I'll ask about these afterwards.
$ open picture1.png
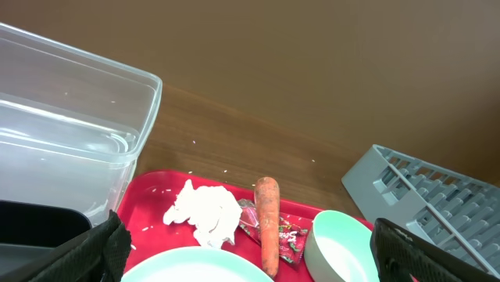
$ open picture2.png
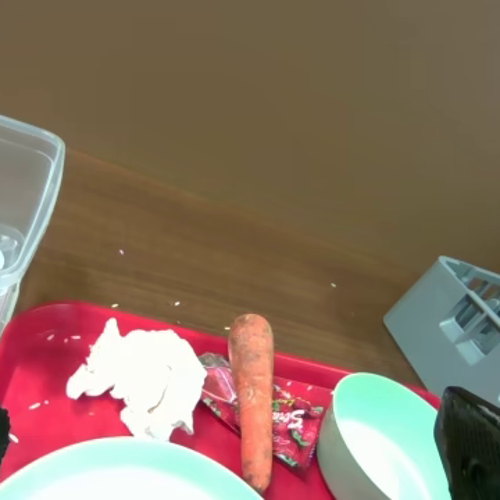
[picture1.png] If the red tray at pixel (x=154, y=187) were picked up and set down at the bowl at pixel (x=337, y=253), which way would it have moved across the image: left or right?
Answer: right
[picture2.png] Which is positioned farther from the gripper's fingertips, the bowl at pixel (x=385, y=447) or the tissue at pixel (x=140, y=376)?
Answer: the bowl
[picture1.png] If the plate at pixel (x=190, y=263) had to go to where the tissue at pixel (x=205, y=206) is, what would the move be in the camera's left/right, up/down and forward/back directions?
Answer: right: 0.8 cm, then up: 4.5 cm, then forward: 4.1 cm
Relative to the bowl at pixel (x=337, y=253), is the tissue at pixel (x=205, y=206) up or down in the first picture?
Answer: up
